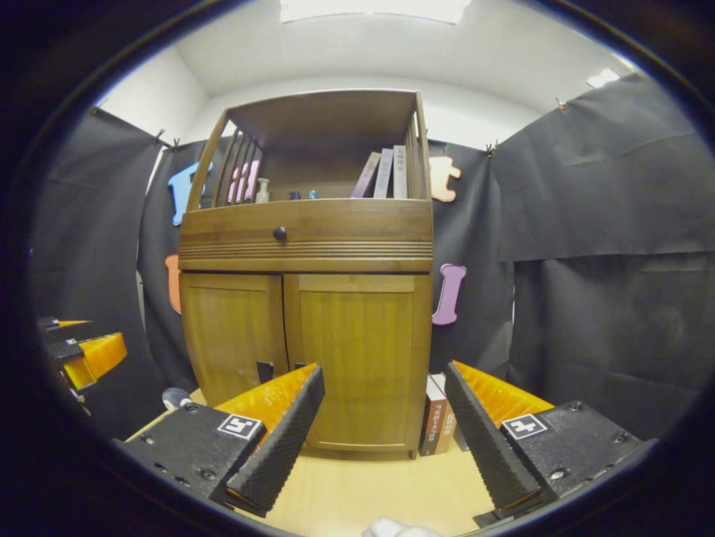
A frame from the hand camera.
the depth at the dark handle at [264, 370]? 38.9cm or so.
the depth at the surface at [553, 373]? 55.7cm or so.
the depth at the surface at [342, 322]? 41.6cm or so.
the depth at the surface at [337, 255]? 41.8cm or so.
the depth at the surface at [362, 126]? 66.0cm or so.
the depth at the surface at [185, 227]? 42.2cm or so.
